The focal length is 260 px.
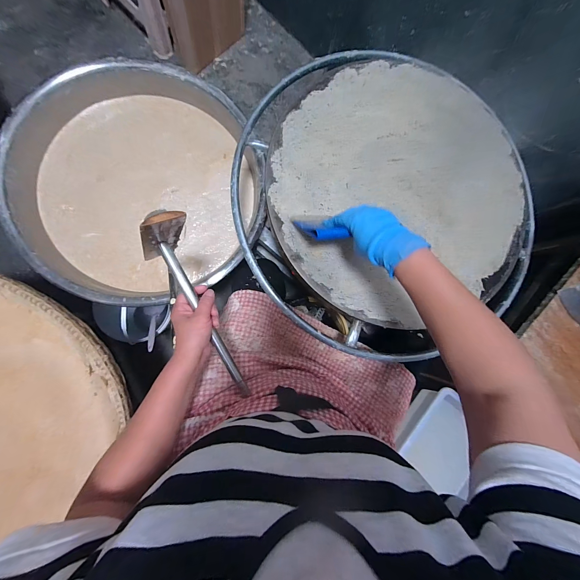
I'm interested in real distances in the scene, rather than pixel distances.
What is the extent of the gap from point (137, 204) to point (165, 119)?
0.858ft

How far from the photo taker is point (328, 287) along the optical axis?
19.90 inches

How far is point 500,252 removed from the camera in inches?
22.20

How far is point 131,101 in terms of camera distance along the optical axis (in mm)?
685

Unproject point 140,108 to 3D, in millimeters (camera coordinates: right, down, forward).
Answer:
(-404, -488, 700)

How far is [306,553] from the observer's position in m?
0.175

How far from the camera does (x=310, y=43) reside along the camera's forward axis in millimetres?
1145

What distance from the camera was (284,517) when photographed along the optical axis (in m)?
0.200

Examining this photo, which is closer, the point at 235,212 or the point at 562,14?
the point at 235,212

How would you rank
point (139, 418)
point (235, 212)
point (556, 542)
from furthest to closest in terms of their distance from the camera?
point (235, 212), point (139, 418), point (556, 542)

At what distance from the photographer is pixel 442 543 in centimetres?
19.1

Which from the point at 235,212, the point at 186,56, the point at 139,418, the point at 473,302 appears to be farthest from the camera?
the point at 186,56

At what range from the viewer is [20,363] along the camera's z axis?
21.99 inches

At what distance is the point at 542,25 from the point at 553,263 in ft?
2.160

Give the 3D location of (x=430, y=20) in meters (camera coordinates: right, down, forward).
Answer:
(0.435, -0.835, 0.804)

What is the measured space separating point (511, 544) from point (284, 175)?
0.548 meters

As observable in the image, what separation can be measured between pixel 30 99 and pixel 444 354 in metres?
0.963

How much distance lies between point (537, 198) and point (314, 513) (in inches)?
53.12

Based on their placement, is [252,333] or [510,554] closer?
[510,554]

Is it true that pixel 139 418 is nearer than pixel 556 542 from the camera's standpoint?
No

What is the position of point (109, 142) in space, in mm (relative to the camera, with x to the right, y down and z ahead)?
(-481, -394, 693)

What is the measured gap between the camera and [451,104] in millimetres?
587

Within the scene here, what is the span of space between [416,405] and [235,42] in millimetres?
1551
